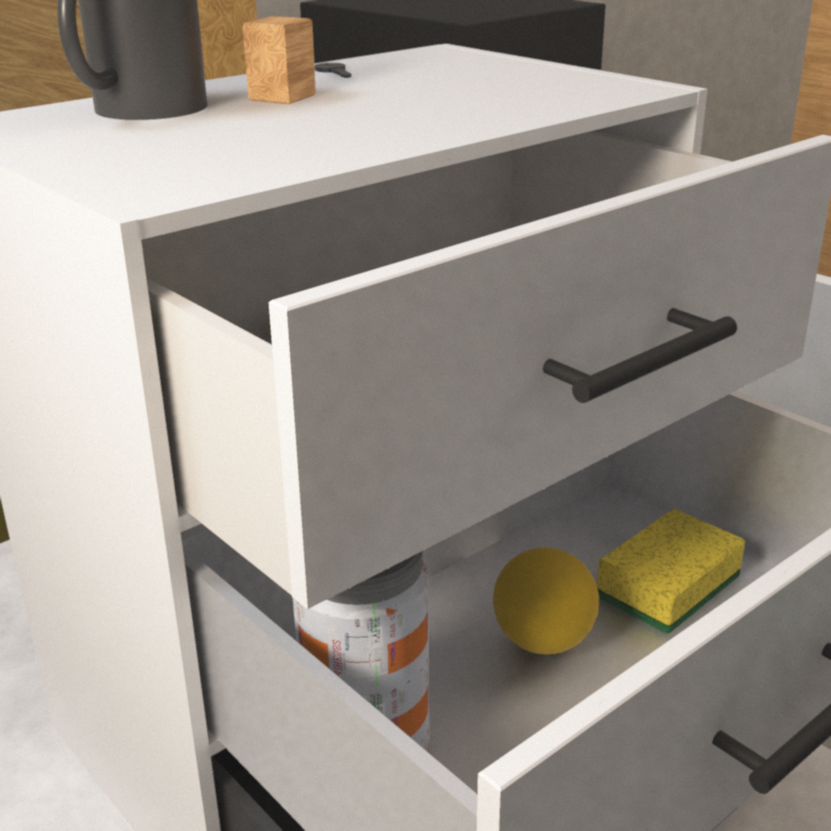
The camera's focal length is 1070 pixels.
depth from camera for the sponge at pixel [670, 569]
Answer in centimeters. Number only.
71.2

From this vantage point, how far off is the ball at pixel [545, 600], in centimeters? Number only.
64.8

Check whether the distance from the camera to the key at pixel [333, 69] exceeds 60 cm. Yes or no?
yes

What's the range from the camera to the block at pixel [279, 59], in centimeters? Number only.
67.5

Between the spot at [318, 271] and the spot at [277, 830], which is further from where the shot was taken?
spot at [318, 271]

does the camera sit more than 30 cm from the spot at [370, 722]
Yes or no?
yes

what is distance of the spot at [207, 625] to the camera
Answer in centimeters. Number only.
58.3

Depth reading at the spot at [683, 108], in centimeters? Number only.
70.7

